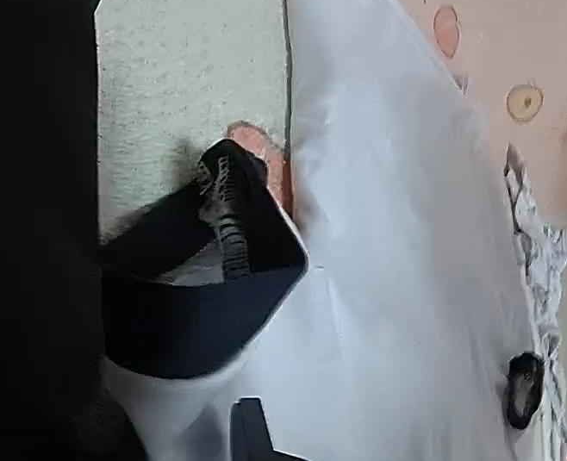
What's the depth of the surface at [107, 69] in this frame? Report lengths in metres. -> 0.150 metres.
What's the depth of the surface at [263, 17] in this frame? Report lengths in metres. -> 0.240 metres.
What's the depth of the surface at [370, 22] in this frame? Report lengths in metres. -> 0.339 metres.
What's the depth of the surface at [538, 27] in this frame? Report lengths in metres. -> 0.592 metres.
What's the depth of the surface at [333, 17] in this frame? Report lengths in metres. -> 0.291 metres.
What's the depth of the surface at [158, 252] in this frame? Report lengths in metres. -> 0.141 metres.
